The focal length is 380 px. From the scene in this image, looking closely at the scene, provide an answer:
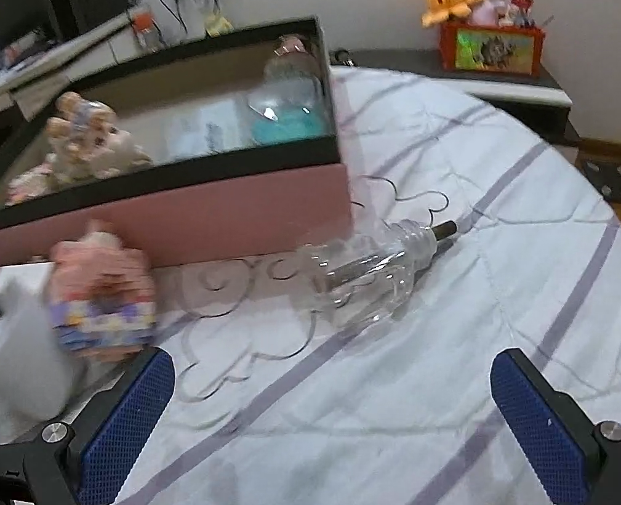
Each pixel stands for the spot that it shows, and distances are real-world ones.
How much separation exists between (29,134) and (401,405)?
366 mm

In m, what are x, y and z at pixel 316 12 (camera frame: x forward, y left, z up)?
(1.145, -0.010, 0.842)

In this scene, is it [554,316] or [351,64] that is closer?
[554,316]

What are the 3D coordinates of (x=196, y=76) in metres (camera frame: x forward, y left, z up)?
(0.331, 0.114, 0.171)

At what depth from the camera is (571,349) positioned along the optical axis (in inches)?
4.84

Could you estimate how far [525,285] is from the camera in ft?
0.486

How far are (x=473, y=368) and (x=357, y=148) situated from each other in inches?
6.09

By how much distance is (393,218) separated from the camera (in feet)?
0.616

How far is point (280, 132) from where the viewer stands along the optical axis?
21.6 centimetres

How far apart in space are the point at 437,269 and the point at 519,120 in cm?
104.2

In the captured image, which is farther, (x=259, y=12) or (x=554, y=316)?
(x=259, y=12)

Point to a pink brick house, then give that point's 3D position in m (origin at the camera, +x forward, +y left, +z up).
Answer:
[104, 303], at (0.146, 0.089, -0.022)

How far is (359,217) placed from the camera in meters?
0.191

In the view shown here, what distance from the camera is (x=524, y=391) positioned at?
0.082 m

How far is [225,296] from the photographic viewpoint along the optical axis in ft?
0.569

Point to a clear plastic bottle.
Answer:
[375, 272]

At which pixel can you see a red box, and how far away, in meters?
(492,47), 0.931 meters

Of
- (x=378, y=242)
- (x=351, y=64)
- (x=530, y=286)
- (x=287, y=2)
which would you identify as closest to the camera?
(x=530, y=286)

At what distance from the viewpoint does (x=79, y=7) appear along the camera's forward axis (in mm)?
907

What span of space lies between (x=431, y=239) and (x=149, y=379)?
12.8cm
